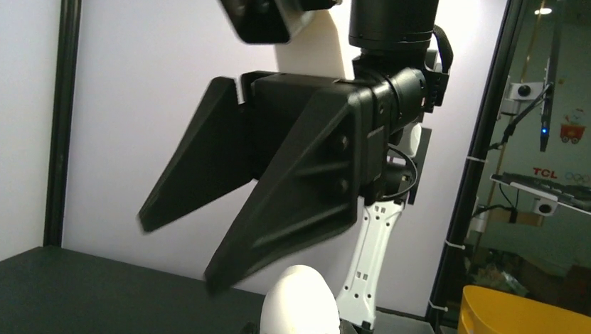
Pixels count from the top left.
Input: Of the two, the point at 505,226 and the point at 445,296, which is closest to the camera?
Output: The point at 445,296, I think.
Input: Of the two, the point at 528,280 and the point at 82,281, which is closest to the camera?
Output: The point at 82,281, I think.
Input: Of the two, the point at 257,232 and the point at 215,140, which is closest to the camera?
Output: The point at 257,232, I think.
Input: I'd like the distance from the camera to the point at 162,218.
Output: The camera is 6 in from the point at 162,218.
Input: What is the direct line distance between the point at 82,281 and the point at 528,280?
Output: Close to 126 in.
